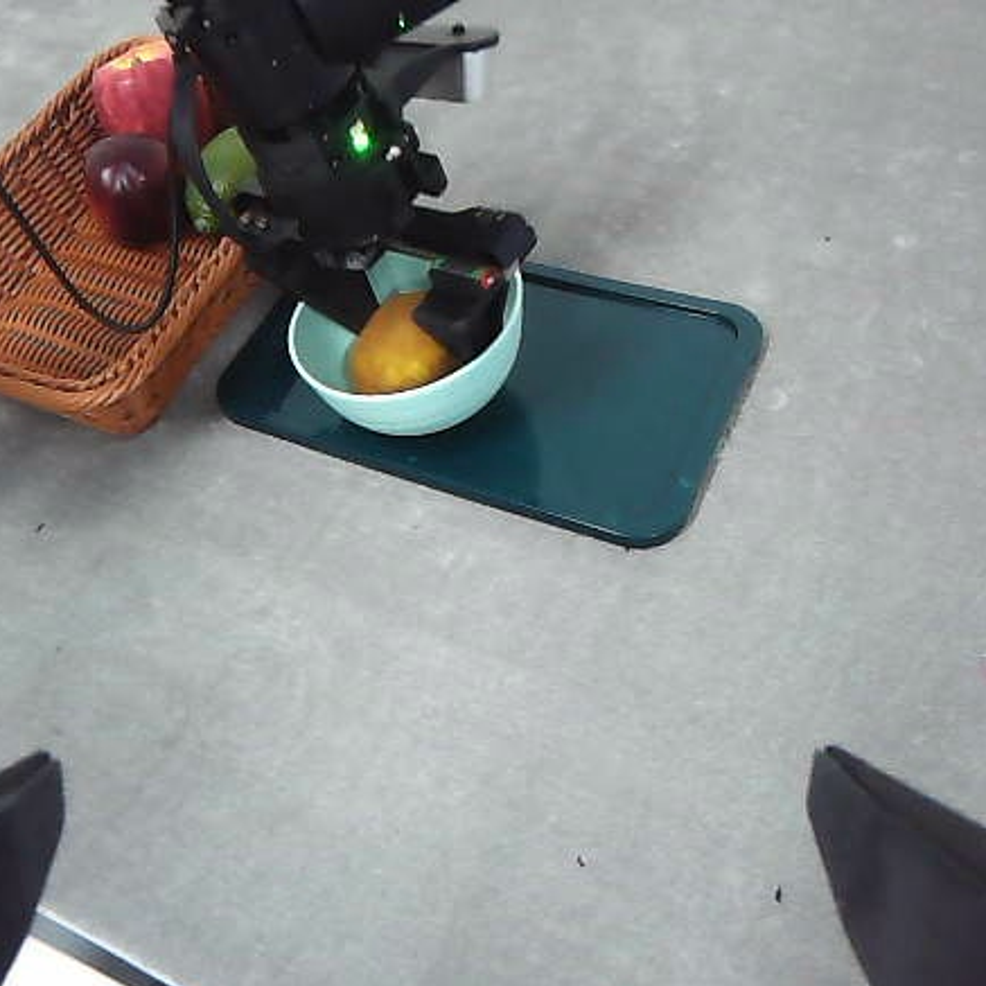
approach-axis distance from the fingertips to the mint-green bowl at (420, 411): 37.1 centimeters
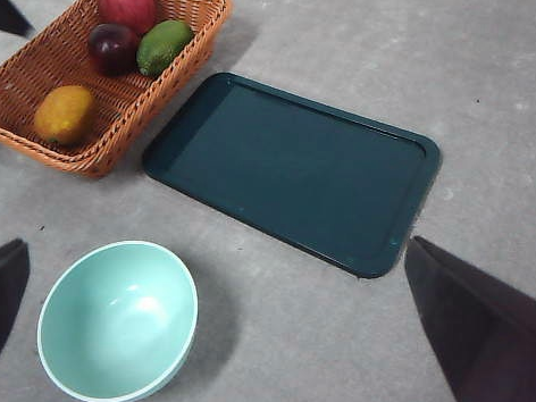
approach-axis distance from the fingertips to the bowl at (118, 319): 23.6 centimeters
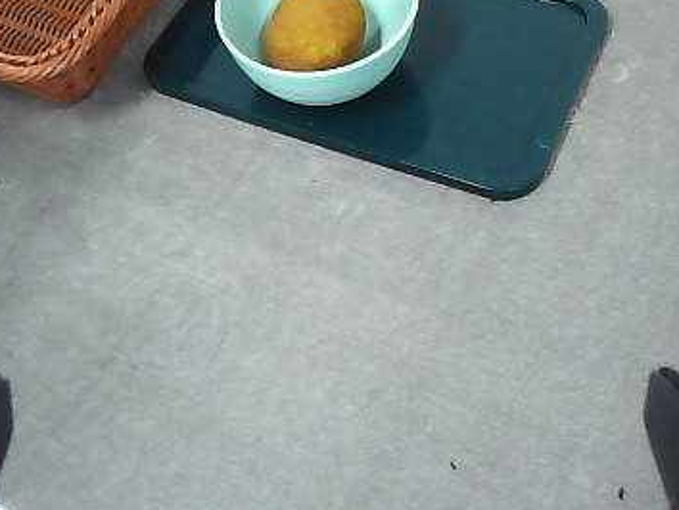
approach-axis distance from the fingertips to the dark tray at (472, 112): 39.1 centimeters
